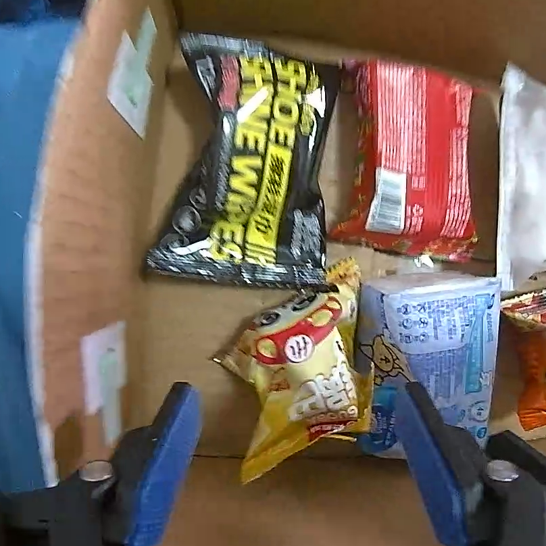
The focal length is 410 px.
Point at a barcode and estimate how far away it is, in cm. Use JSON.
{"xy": [388, 203], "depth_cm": 17.9}
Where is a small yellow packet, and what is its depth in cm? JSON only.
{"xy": [294, 353], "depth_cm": 15.5}
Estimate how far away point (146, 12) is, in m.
0.136
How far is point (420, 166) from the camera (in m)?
0.181
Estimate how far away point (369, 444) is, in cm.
18.7
